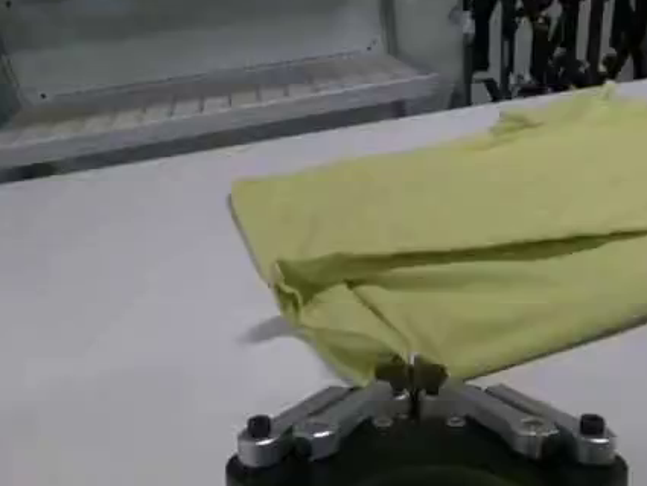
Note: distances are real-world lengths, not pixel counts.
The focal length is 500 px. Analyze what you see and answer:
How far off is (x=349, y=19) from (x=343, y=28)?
27 millimetres

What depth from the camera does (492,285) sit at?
27.3 centimetres

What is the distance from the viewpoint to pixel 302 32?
4.226ft

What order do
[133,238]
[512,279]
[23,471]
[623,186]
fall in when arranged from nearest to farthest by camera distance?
[23,471], [512,279], [623,186], [133,238]

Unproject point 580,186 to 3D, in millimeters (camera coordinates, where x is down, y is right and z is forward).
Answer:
(-43, 195, 361)

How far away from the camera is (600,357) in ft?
0.707

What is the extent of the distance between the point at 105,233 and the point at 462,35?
0.730 m

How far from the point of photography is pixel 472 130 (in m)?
0.515

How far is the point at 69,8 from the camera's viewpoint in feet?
3.886

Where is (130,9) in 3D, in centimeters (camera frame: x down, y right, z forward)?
(-53.3, -43.8, 120.4)

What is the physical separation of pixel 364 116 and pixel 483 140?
2.987 ft

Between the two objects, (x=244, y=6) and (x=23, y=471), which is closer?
(x=23, y=471)

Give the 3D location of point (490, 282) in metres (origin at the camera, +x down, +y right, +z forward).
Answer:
(0.022, 0.095, 0.275)

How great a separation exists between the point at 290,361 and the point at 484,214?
0.179 m

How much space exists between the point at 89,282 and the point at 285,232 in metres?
0.133

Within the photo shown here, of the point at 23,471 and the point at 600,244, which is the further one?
the point at 600,244

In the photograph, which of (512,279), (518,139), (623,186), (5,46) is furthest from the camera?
(5,46)

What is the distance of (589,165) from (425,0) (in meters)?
0.758

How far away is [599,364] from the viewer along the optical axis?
0.212 m

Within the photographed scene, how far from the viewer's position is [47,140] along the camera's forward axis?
95.5 centimetres

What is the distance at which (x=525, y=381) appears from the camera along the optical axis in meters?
0.212

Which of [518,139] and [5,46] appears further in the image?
[5,46]

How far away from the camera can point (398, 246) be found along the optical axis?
0.317 meters
